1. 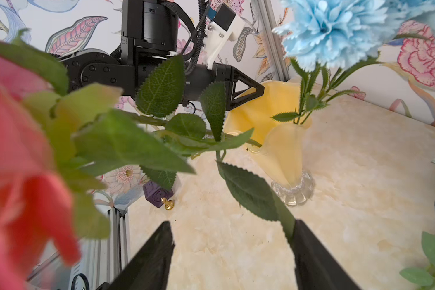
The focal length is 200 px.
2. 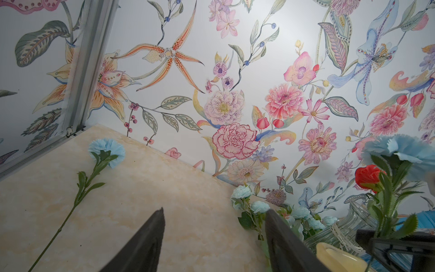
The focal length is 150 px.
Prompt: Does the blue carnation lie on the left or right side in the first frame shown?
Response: right

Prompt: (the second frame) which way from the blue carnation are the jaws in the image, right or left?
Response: right

